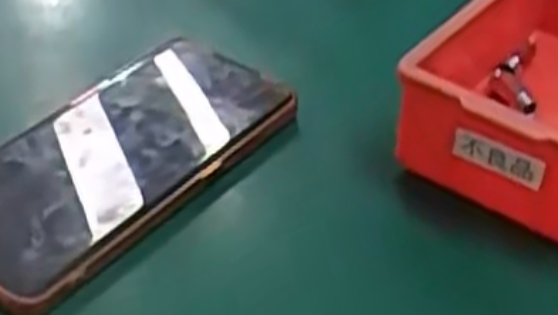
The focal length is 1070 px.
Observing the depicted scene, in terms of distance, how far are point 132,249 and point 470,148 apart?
140mm

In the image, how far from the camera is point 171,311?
0.445 meters

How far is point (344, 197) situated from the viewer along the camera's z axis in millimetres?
505

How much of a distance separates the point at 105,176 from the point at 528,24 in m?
0.223

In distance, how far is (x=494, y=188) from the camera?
43.8cm

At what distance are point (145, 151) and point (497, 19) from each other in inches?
6.72

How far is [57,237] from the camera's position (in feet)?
1.326

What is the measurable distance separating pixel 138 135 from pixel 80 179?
0.146 ft

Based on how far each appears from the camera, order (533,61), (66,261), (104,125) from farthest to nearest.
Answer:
1. (533,61)
2. (104,125)
3. (66,261)

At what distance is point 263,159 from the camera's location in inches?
18.60

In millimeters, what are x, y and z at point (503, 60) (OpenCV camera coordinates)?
(106, -46, 502)

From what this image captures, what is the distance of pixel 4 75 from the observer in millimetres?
702

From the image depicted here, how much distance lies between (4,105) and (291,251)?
0.938ft

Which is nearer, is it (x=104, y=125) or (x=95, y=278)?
(x=95, y=278)

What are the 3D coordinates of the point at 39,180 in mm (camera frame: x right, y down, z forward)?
(-97, 9, 434)

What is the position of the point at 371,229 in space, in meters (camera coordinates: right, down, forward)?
(0.043, 0.034, 0.502)

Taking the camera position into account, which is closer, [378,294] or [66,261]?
[66,261]

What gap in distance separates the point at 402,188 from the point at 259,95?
0.077 meters

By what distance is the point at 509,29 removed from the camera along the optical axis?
49.8 cm

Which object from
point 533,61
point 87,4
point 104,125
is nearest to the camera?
point 104,125

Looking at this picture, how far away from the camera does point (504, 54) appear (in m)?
0.503

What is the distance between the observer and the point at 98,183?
42.8 cm

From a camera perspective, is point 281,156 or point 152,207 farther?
point 281,156
